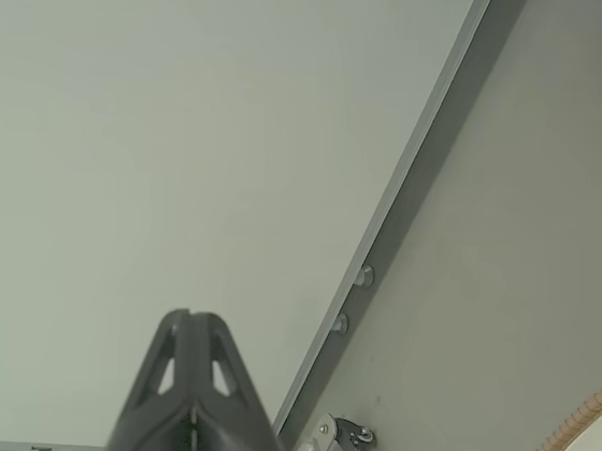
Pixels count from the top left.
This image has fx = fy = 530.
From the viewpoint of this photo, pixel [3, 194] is 58.4 centimetres away.
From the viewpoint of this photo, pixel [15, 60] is 52.7 centimetres away.
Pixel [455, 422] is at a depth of 66.5 centimetres.
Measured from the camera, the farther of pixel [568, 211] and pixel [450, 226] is pixel [450, 226].
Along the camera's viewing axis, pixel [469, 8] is 66.6 centimetres out.
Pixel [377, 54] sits 65.7 centimetres from the camera.
